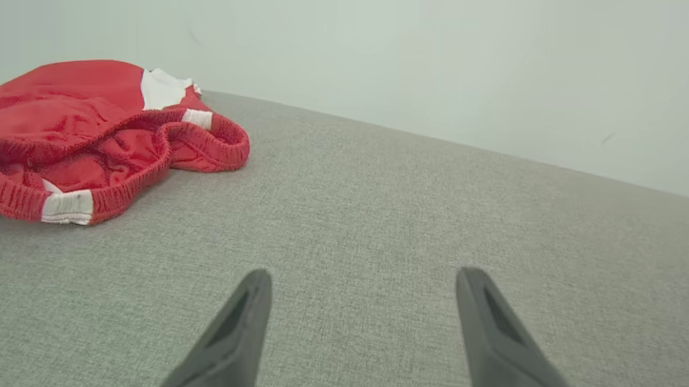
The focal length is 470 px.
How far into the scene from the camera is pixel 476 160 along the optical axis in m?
0.440

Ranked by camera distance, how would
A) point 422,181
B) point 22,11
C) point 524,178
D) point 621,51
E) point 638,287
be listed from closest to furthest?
point 638,287 < point 422,181 < point 524,178 < point 621,51 < point 22,11

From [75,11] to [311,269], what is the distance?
600mm

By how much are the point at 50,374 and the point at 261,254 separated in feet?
0.381

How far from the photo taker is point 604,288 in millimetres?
278

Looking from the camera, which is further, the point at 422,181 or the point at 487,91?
the point at 487,91

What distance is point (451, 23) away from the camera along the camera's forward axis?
60.7cm

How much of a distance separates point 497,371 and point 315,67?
23.96 inches

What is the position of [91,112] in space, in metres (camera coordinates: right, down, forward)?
(-0.169, -0.054, 0.325)

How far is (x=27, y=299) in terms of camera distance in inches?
8.61

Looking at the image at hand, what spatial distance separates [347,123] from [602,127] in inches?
14.85

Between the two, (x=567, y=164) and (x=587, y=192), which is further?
(x=567, y=164)

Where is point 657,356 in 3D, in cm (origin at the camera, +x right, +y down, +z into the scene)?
(17.2, 8.8, 23.5)

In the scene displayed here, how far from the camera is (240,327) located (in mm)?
87

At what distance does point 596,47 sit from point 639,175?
193mm

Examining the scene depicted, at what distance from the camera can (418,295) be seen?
25.0 cm

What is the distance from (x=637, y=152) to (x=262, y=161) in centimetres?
53.9

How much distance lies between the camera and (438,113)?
25.65 inches

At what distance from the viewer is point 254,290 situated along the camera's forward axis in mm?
98

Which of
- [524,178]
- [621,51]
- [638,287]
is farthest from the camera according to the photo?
[621,51]

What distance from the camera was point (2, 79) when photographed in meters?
0.718

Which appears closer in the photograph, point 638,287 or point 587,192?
point 638,287

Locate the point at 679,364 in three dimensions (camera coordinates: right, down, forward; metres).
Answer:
(0.183, 0.092, 0.232)
